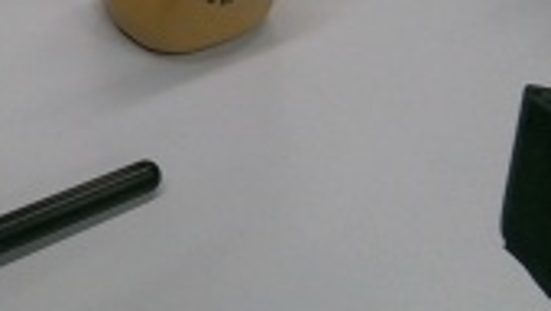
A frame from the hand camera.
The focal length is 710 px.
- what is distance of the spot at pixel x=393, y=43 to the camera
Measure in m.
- It's about 0.354m away.
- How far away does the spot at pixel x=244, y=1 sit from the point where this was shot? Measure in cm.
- Roughly 30.8cm from the viewpoint.
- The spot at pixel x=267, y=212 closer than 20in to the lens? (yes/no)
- Yes.
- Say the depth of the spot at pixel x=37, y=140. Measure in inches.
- Depth: 10.3in.
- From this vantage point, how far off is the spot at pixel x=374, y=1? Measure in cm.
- That's 37.8cm.
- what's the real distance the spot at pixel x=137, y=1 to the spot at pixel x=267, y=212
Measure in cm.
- Straight line: 10.7cm.
